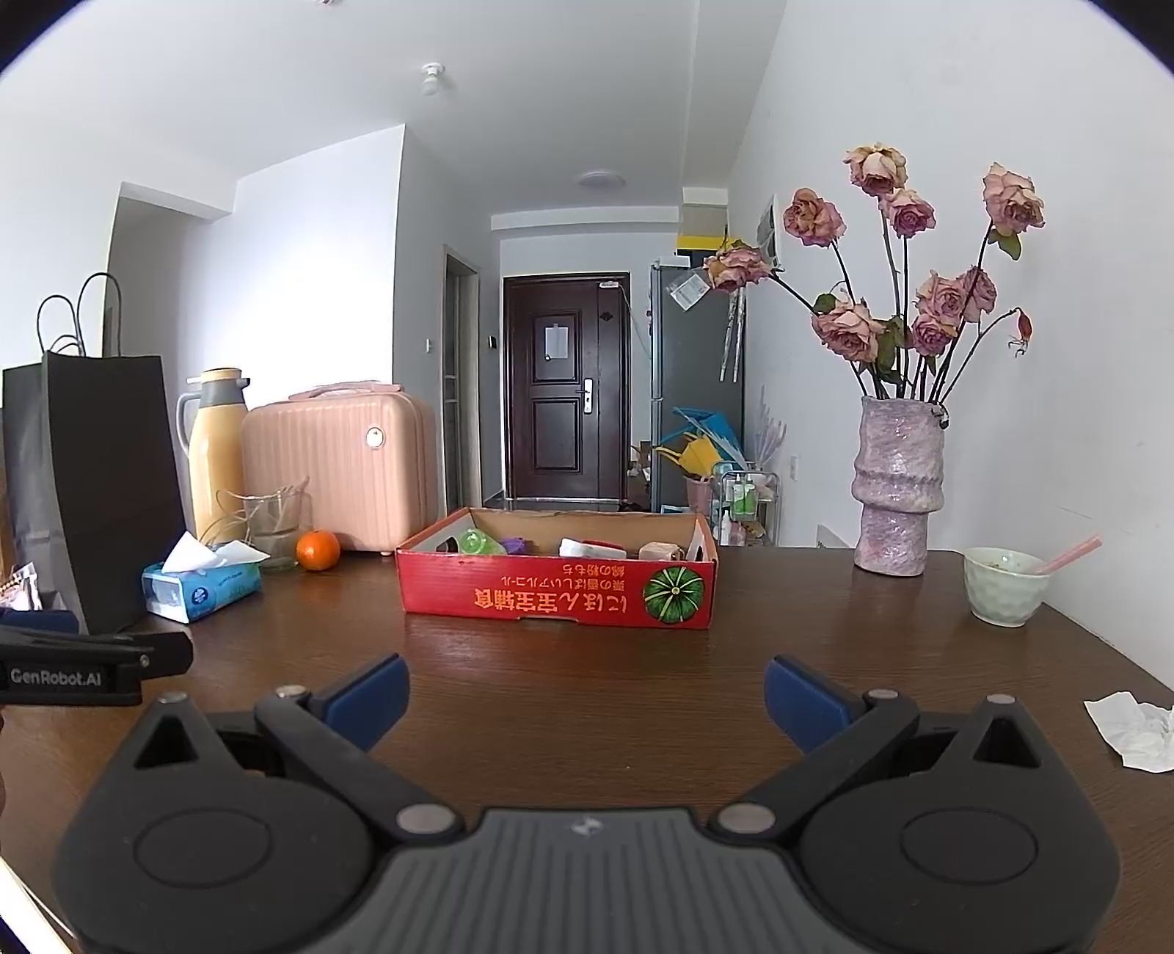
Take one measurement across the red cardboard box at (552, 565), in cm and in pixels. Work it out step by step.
Real size ~ 32.5 cm
Edge pixels: (396, 559), (716, 572)
Apparent size = sqrt((716 - 396)**2 + (572 - 559)**2) = 320 px
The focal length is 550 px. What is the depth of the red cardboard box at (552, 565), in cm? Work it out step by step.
Distance = focal length * real size / apparent size = 550 * 32.5 / 320 = 55.9 cm
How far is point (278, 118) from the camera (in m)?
2.057
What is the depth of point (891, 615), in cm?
54.6
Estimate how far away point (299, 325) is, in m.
2.810
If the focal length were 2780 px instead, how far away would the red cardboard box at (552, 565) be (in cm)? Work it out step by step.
Distance = focal length * real size / apparent size = 2780 * 32.5 / 320 = 282.3 cm
